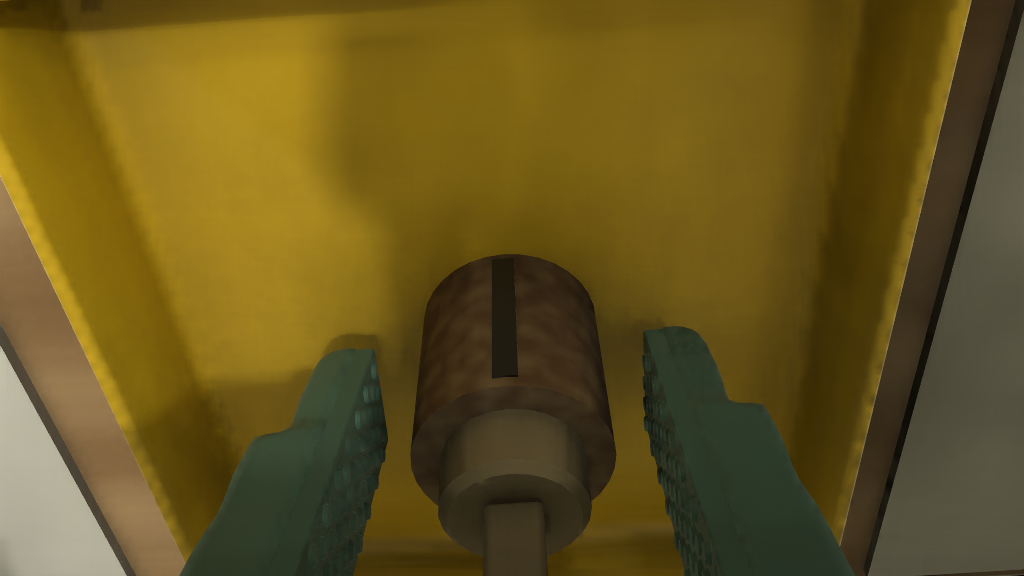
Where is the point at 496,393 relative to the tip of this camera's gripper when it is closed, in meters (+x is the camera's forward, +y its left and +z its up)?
(-0.027, 0.002, 0.002)

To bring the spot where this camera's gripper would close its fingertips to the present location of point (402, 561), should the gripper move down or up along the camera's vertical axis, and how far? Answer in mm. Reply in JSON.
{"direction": "down", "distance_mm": 47}

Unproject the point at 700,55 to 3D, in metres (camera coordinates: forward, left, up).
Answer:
(0.141, -0.030, 0.038)

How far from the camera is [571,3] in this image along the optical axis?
0.136m

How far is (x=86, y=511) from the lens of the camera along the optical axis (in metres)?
0.206

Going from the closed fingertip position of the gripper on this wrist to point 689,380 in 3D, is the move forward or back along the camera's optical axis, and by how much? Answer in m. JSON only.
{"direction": "back", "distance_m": 0.025}

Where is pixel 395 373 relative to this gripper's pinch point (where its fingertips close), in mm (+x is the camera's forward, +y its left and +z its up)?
(18, 24, 1)

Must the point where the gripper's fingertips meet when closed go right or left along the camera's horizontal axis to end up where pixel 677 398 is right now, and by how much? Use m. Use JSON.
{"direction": "right", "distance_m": 0.025}

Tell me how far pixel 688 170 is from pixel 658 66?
2.1 cm

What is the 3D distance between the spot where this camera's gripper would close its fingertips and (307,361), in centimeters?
4.5

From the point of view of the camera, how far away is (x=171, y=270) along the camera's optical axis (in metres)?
0.163

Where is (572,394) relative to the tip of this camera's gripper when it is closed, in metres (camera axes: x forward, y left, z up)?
(-0.026, -0.009, 0.001)

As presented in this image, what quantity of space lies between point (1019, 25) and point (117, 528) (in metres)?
0.218

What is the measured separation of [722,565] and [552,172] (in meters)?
0.077

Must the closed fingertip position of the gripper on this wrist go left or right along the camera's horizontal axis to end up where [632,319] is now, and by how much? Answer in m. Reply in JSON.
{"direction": "right", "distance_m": 0.024}

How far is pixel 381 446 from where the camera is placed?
0.159 meters

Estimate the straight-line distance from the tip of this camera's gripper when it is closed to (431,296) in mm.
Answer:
23

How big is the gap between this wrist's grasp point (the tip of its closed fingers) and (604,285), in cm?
2.6

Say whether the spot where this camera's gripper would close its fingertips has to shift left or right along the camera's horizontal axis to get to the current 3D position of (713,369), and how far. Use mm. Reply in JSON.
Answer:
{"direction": "right", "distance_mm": 33}

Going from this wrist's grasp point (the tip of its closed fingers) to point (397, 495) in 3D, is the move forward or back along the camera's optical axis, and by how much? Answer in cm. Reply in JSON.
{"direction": "forward", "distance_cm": 4.0}
